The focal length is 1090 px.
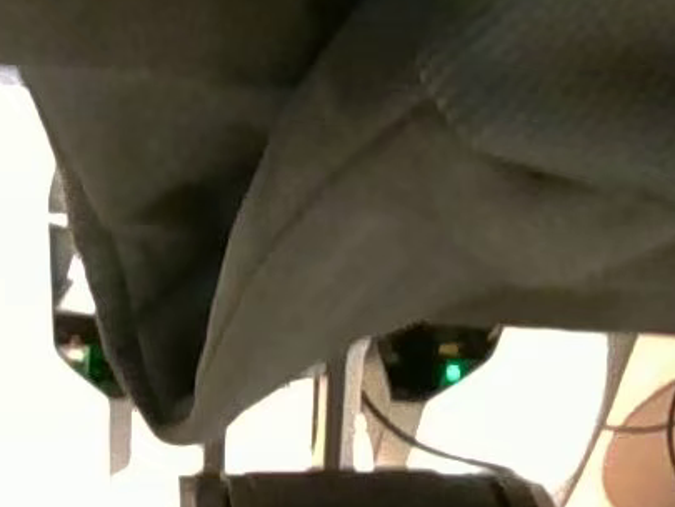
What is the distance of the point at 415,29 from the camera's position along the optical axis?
16.9 centimetres

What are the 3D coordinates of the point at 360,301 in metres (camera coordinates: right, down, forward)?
(0.004, 0.009, 0.216)

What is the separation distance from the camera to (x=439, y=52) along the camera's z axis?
161 mm

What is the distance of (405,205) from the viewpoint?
0.594ft

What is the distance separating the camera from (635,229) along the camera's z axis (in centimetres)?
18.9

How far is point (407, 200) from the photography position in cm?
18.0

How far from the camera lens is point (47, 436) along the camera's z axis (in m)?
0.844

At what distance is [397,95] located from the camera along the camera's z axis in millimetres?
166

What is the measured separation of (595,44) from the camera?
166 mm

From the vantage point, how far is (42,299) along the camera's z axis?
0.759 metres
